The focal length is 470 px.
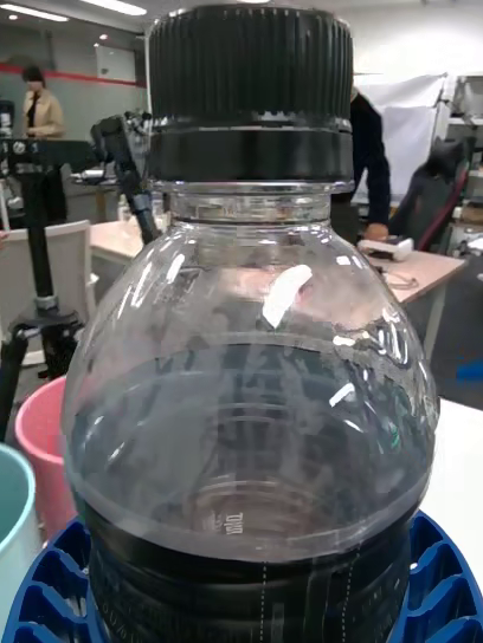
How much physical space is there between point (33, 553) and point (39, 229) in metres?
0.626

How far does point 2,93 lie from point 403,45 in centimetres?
515.5

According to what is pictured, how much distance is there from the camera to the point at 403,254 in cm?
215.5

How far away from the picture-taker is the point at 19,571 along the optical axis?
0.315 metres

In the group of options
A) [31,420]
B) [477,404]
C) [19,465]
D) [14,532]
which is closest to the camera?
[14,532]

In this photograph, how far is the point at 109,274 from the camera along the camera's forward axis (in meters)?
4.205

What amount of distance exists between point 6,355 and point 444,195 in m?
2.624

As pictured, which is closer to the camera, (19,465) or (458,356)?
(19,465)

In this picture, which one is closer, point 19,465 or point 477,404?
point 19,465

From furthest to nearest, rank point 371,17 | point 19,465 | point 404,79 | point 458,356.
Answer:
1. point 371,17
2. point 404,79
3. point 458,356
4. point 19,465

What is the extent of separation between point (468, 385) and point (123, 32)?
6734mm

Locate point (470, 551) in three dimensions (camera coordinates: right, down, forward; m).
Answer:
(0.282, 0.283, 0.548)

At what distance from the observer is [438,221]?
2685 mm

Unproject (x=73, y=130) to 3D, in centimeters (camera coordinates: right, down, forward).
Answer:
(-234.7, -267.6, 667.8)

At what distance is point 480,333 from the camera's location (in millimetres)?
3289

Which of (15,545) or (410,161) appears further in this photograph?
(410,161)

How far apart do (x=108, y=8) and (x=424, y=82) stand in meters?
4.409

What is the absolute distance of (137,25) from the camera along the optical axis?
267.03 inches

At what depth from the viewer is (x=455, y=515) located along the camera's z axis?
1.979 ft

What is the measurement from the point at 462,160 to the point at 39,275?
8.407 feet

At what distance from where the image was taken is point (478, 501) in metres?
0.626

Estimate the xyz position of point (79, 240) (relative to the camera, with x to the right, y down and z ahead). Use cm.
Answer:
(-65.9, -32.9, 193.1)

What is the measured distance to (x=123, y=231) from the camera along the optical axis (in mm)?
2542
